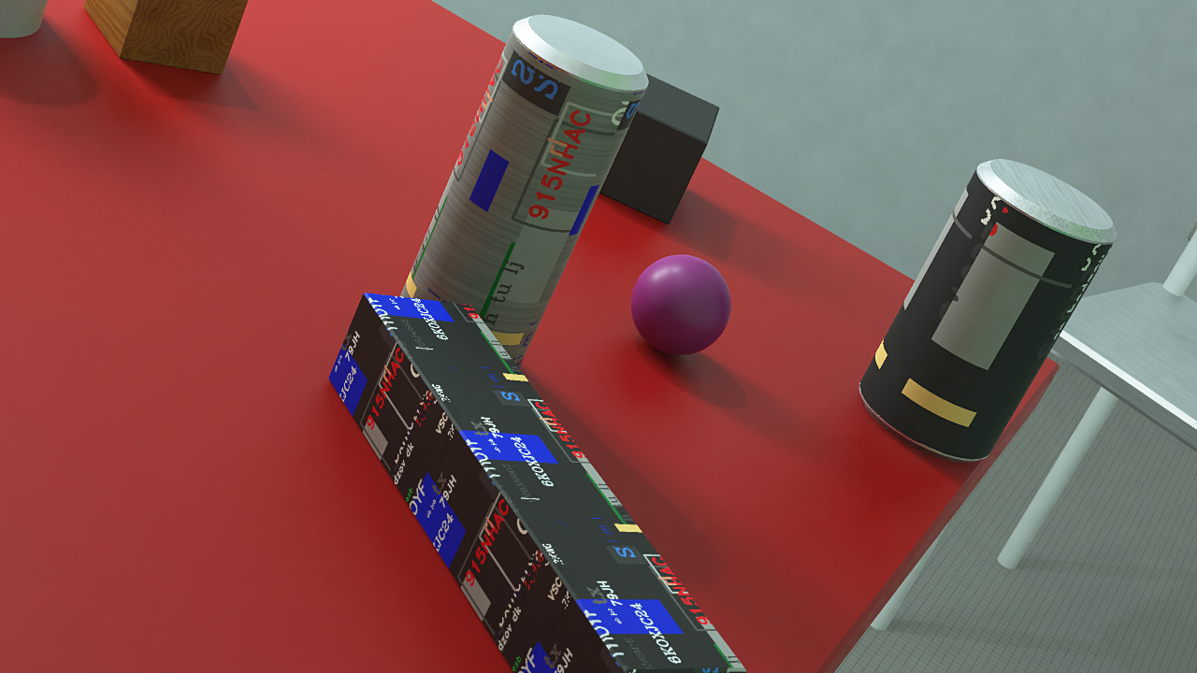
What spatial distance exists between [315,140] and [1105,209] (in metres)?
2.835

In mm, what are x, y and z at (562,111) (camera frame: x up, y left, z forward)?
(79, 13, 687)

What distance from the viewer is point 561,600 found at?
574mm

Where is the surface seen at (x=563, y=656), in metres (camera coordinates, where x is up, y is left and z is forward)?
(-0.094, 0.010, 0.571)

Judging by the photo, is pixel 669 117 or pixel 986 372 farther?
pixel 669 117

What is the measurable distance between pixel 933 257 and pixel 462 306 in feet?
0.794

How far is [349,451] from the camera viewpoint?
2.176ft

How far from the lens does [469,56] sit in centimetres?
107.1

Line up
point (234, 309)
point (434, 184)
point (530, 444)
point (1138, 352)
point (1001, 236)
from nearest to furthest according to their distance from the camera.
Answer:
point (530, 444) → point (234, 309) → point (1001, 236) → point (434, 184) → point (1138, 352)

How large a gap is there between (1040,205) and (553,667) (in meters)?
0.345

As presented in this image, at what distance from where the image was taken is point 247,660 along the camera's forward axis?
545 millimetres

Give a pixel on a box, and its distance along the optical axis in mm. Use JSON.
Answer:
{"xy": [660, 150], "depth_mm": 957}

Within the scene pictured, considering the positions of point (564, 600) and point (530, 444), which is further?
point (530, 444)

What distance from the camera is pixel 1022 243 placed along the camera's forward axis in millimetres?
812

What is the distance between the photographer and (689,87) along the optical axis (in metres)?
3.346

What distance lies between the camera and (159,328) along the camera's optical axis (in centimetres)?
68.2

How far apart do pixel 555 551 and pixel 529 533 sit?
0.010 metres

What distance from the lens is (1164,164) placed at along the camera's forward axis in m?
3.483
